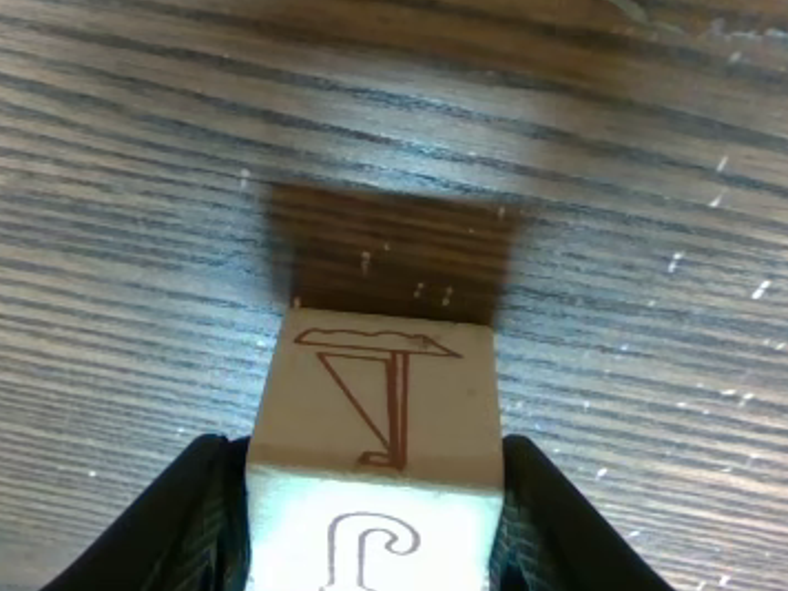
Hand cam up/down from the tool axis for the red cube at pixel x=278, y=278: Not in view
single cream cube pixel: x=377, y=403
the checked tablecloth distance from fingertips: No checked tablecloth in view
